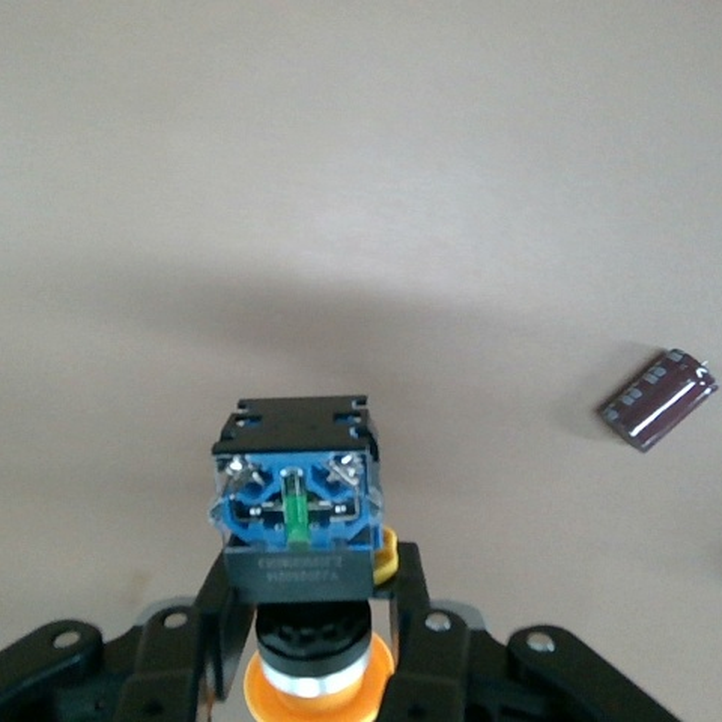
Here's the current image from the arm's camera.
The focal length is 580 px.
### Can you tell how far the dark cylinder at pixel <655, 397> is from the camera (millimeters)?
About 297 mm from the camera.

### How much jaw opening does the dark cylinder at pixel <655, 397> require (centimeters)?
I'd estimate 3 cm.

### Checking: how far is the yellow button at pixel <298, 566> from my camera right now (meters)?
0.13 m.

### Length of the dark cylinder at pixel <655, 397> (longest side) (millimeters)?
around 55 mm

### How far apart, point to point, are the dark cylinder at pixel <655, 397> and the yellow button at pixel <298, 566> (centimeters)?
Roughly 24 cm.

